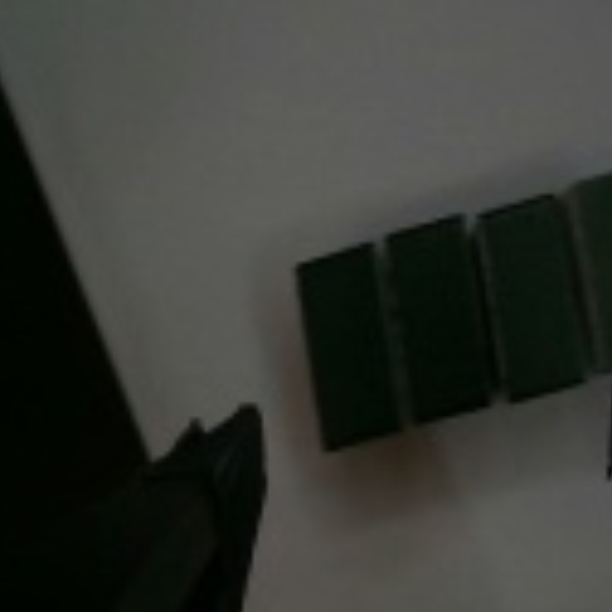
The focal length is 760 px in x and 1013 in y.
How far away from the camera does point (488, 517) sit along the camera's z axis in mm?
228

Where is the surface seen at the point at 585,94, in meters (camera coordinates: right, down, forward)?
(0.086, -0.049, 0.226)

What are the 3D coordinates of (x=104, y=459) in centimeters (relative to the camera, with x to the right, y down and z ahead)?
(-6.5, 3.7, 25.5)

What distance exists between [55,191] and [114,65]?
36 mm

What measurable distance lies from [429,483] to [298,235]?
0.07 metres

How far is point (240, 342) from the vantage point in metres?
0.25

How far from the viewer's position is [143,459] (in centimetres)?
25.2

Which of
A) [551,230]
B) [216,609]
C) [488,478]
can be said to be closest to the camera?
[216,609]

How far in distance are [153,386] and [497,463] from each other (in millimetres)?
112

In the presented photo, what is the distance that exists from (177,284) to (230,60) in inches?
2.22

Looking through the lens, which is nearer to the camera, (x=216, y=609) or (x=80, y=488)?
(x=216, y=609)

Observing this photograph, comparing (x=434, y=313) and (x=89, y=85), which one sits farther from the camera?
(x=89, y=85)

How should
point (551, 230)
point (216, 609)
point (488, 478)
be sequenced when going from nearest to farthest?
point (216, 609) < point (551, 230) < point (488, 478)

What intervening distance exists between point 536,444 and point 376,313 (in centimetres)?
6.4

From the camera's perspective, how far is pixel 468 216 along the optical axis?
23.2cm

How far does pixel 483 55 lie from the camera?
234 millimetres

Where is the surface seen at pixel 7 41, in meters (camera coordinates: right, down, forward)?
(-0.098, -0.066, 0.268)

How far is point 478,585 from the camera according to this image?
0.745 ft

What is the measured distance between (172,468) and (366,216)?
0.13 meters

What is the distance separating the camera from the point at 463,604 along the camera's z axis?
0.23m

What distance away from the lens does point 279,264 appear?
24.5 cm

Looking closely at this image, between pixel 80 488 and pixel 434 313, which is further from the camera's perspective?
pixel 80 488

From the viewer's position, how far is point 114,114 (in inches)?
10.19
